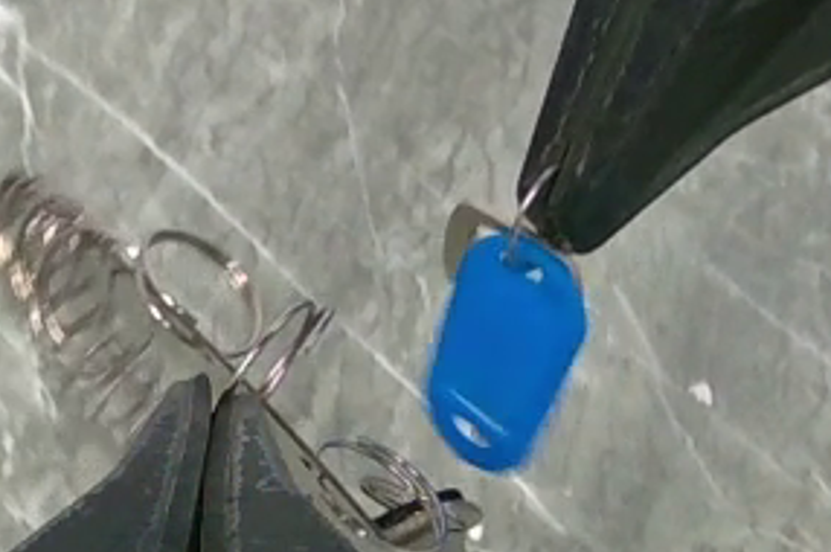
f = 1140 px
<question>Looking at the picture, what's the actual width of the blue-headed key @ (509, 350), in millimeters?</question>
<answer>21 millimeters</answer>
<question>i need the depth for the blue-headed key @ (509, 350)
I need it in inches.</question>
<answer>6.6 inches</answer>
